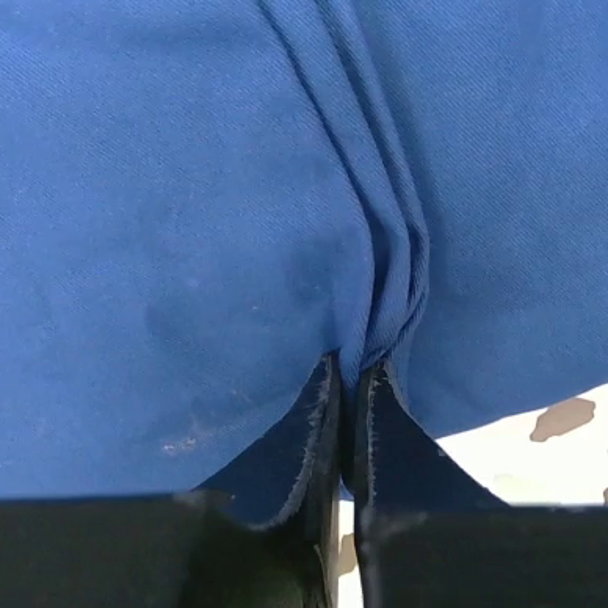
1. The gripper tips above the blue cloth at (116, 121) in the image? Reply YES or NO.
NO
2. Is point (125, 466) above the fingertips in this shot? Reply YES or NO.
NO
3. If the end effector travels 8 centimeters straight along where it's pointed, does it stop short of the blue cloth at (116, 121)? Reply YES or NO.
NO
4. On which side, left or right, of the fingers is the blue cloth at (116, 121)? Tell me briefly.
Left!
